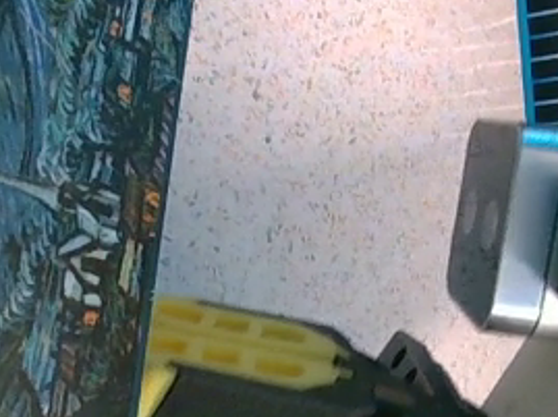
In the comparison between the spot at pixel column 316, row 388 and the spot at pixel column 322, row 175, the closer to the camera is the spot at pixel column 316, row 388.
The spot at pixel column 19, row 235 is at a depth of 10.7cm.
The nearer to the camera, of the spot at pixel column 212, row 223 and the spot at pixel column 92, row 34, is the spot at pixel column 92, row 34.
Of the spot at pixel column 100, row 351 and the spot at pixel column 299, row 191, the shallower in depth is the spot at pixel column 100, row 351.
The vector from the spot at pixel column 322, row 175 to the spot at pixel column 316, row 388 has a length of 20.2cm.
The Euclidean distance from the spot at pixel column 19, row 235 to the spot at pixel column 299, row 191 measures 22.5cm.
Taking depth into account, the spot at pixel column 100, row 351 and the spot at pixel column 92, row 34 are 4.8cm apart.
